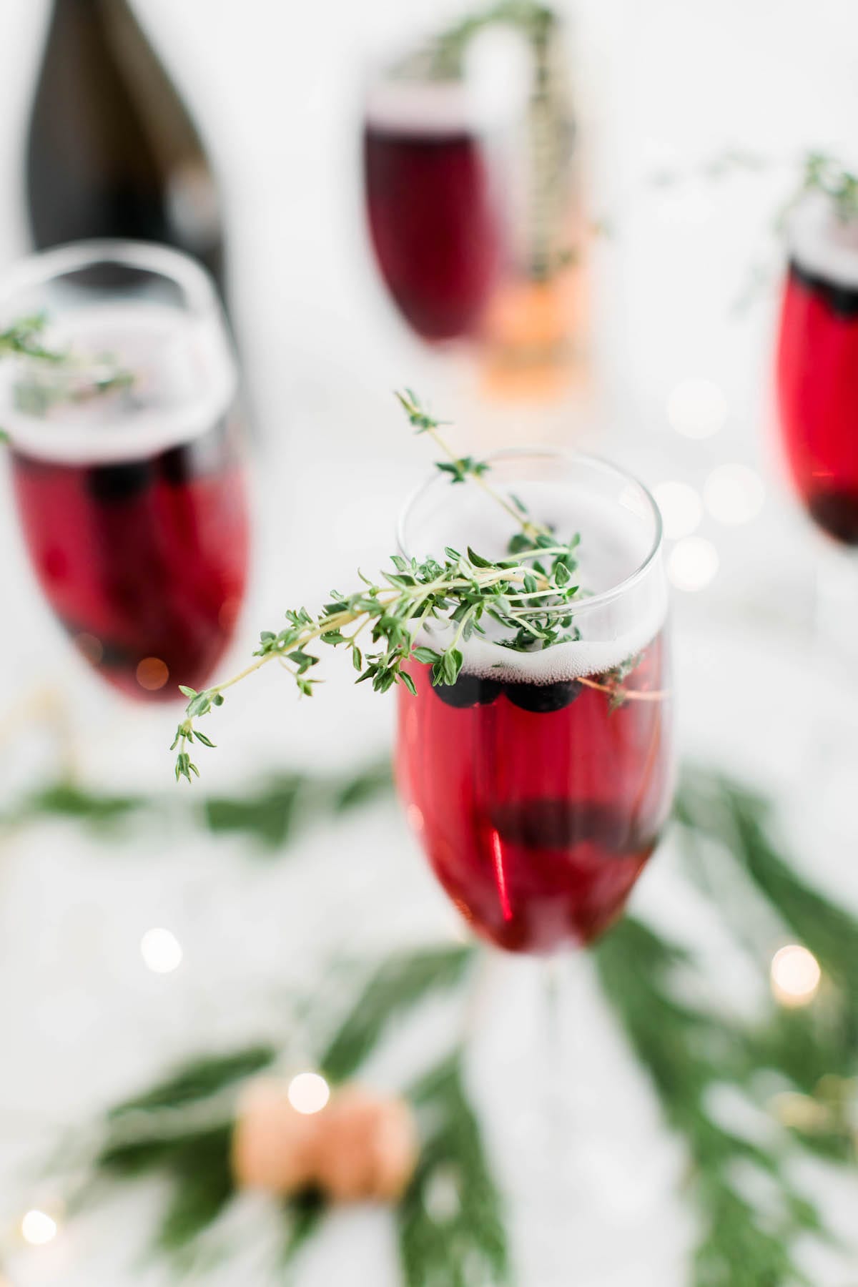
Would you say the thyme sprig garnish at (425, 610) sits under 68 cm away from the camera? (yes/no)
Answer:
yes
